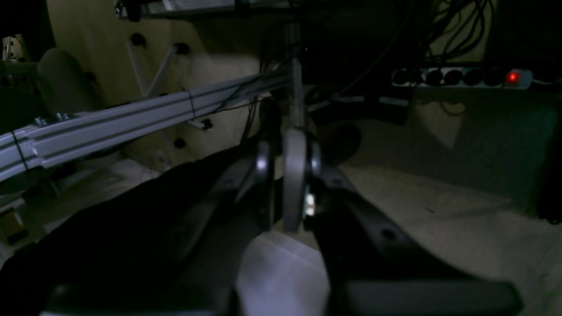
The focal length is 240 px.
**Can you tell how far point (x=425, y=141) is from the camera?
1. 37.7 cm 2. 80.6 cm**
2

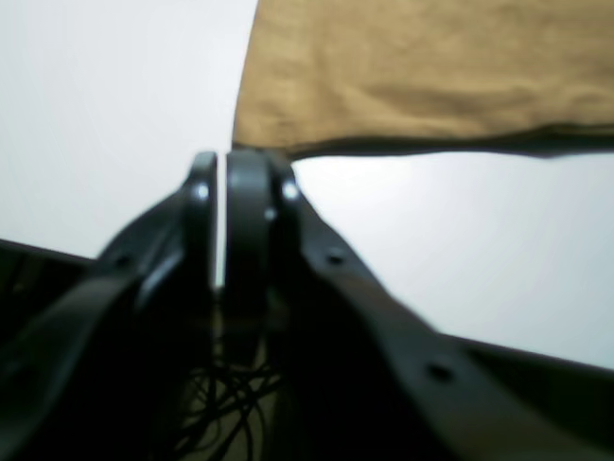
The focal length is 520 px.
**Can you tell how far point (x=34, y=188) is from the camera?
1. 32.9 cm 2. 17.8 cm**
2

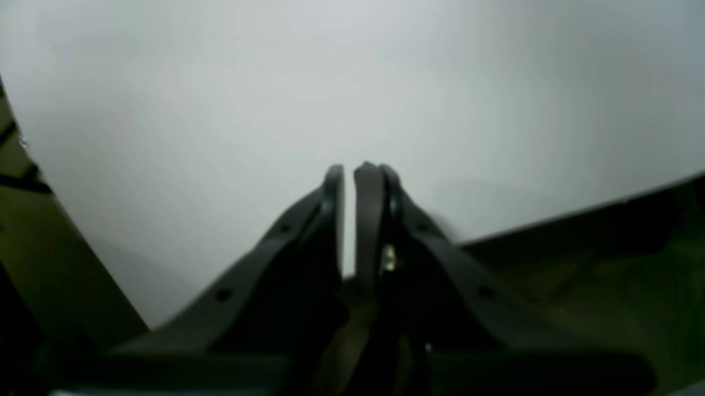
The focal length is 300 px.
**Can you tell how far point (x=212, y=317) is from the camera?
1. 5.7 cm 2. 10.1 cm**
1

